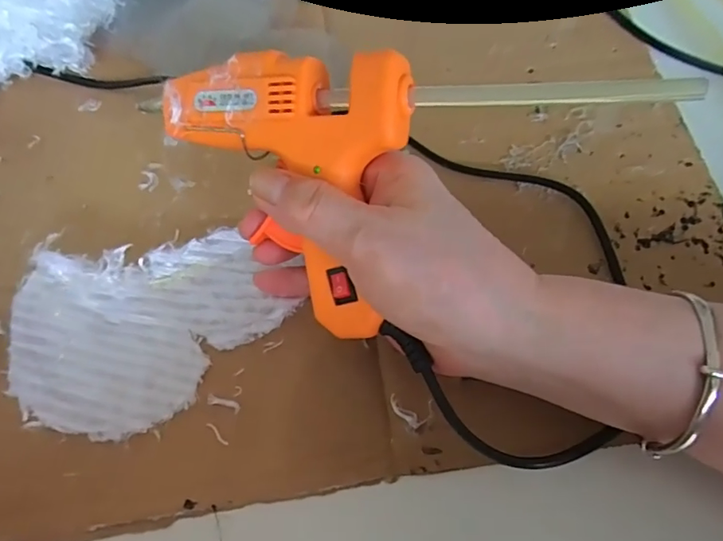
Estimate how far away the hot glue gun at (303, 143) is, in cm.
22.5
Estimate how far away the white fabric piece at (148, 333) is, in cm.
24.2
